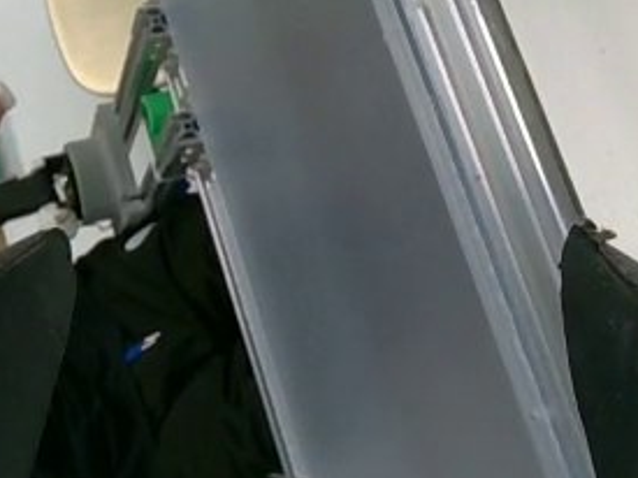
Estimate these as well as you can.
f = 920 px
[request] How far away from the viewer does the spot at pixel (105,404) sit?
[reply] 115.0 centimetres.
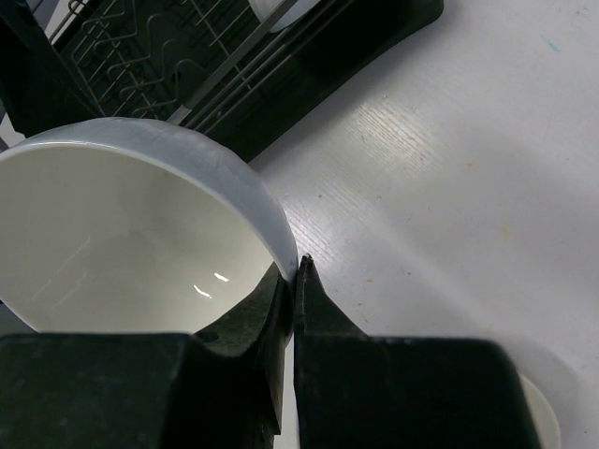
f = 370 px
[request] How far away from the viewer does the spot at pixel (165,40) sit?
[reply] 43.8 centimetres.
